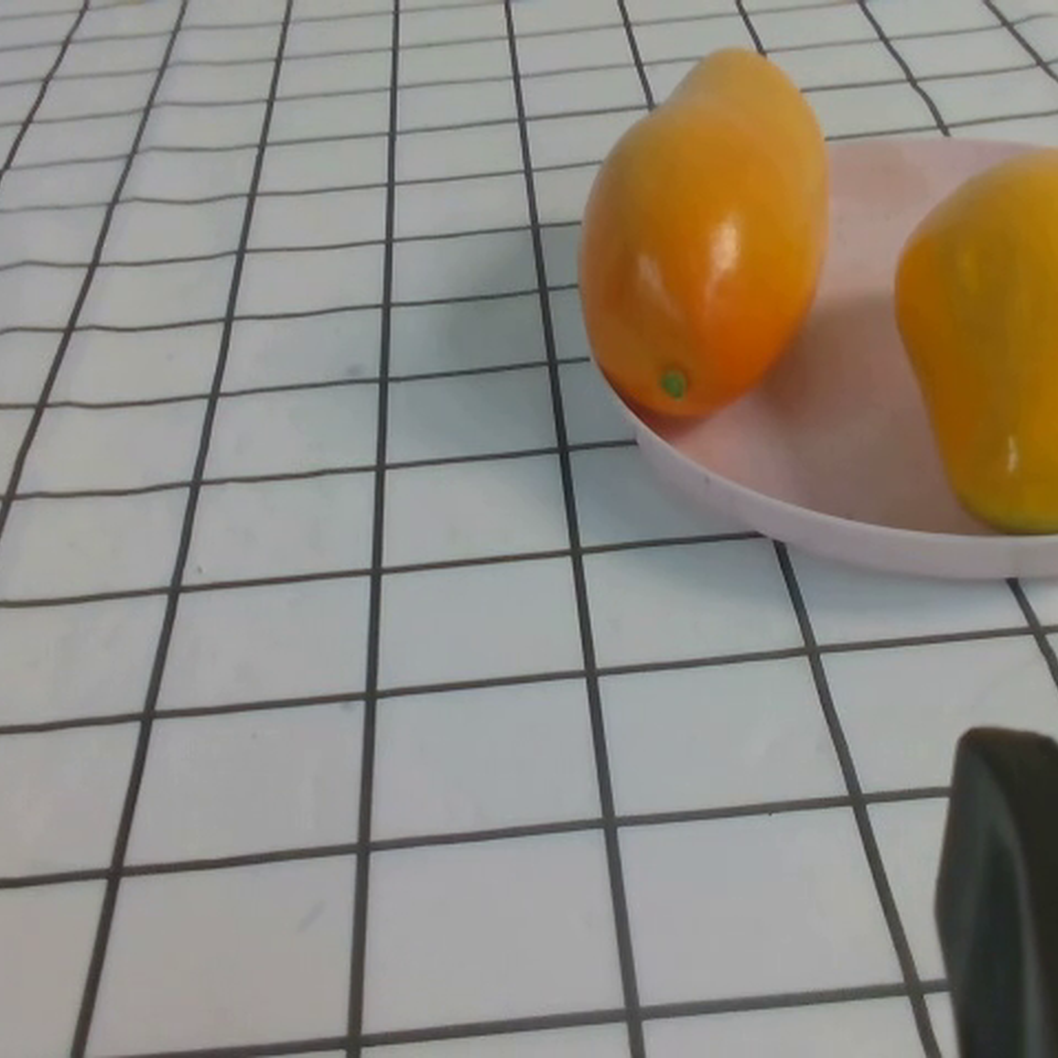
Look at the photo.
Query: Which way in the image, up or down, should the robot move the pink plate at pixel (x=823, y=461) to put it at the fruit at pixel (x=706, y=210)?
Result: Up
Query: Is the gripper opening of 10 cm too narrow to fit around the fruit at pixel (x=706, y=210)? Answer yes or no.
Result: No
